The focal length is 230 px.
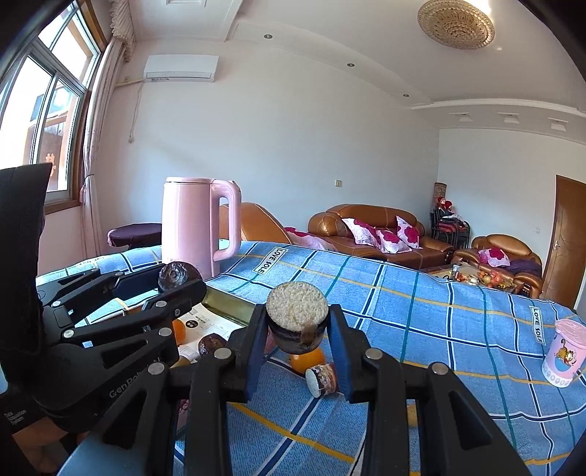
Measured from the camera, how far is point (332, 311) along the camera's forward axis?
109 millimetres

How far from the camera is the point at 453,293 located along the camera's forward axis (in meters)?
0.35

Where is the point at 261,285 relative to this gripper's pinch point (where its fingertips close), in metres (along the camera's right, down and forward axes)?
(-0.068, 0.029, 0.305)

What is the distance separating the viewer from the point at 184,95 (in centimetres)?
172.3

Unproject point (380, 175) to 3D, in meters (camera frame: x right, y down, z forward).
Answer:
(1.277, -1.155, 3.072)

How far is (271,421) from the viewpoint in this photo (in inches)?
6.35

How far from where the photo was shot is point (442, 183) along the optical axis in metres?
3.63

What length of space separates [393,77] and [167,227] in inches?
139.96

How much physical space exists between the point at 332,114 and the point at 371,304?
2876mm

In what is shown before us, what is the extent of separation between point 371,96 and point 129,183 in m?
3.42

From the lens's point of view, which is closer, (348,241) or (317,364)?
(317,364)

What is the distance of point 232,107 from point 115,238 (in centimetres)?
174.8

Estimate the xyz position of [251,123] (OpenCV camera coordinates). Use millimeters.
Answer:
(-485, -1412, 2142)

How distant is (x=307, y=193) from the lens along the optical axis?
2651mm

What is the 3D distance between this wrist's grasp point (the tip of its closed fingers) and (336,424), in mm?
131

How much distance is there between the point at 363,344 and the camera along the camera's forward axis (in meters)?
0.08

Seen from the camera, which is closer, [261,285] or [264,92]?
[261,285]

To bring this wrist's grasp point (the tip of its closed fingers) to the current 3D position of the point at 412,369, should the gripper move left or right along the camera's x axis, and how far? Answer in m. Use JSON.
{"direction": "right", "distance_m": 0.041}

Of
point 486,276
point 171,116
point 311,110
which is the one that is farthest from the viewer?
point 311,110

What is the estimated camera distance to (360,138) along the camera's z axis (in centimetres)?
277.8

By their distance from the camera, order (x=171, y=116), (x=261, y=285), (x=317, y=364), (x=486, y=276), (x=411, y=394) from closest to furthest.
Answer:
(x=411, y=394)
(x=317, y=364)
(x=261, y=285)
(x=486, y=276)
(x=171, y=116)

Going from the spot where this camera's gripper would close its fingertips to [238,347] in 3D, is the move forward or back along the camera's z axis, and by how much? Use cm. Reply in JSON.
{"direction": "back", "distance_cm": 4.9}

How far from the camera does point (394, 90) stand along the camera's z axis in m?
2.65

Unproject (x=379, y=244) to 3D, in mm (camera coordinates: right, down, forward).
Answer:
(926, -89, 2354)

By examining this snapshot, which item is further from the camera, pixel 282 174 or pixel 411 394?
pixel 282 174

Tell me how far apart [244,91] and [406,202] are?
3.00m

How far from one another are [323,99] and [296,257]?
2.76 metres
